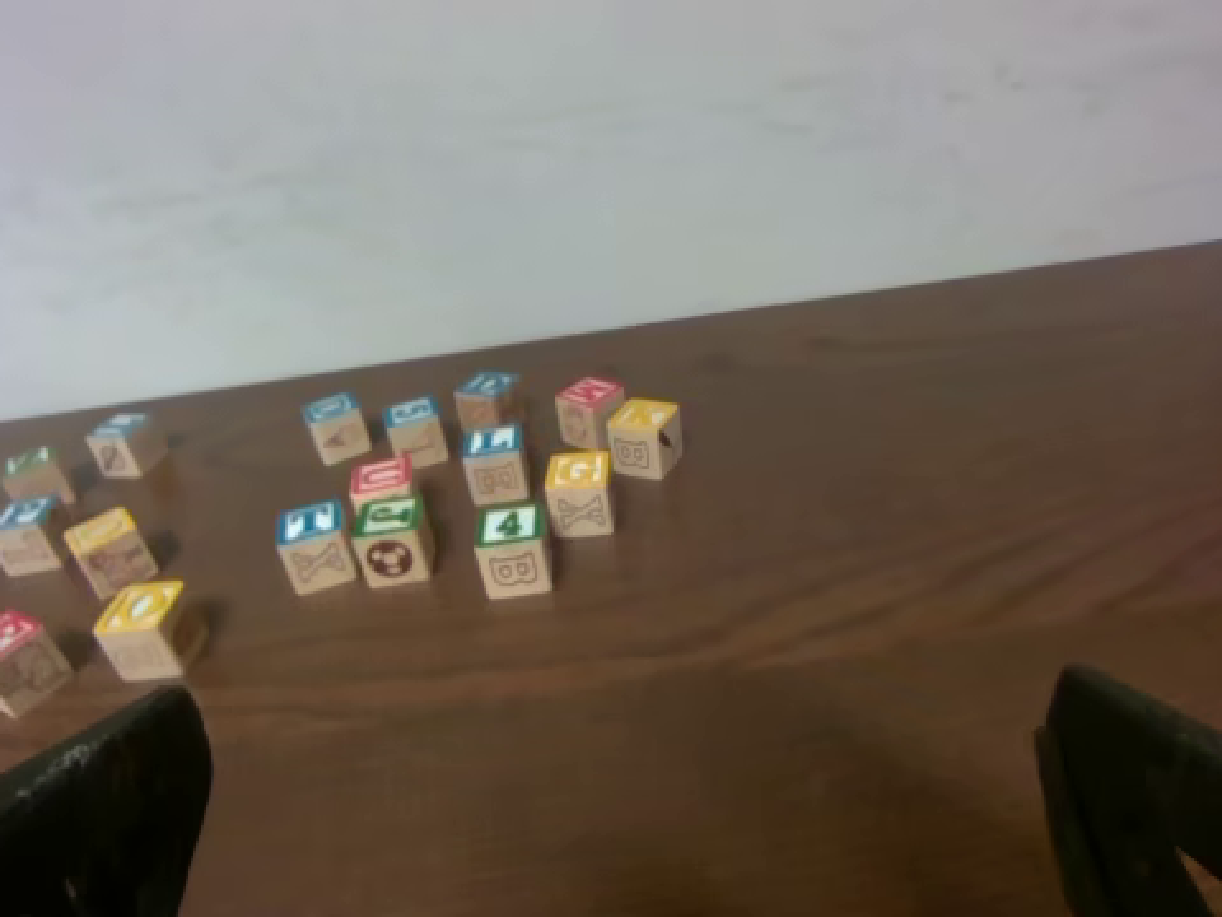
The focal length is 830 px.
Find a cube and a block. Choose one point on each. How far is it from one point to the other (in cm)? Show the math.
Cube: at (510, 546), depth ≈ 36.2 cm
Block: at (8, 661), depth ≈ 34.2 cm
Offset in the image plane ≈ 21.3 cm
Depth offset = 36.2 − 34.2 = 2.0 cm
Total distance = √(offset in the image plane² + depth offset²) = √(21.3² + 2.0²) = 21.4 cm
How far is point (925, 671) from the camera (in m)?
0.31
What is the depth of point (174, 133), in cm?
53.5
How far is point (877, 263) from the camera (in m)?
0.62
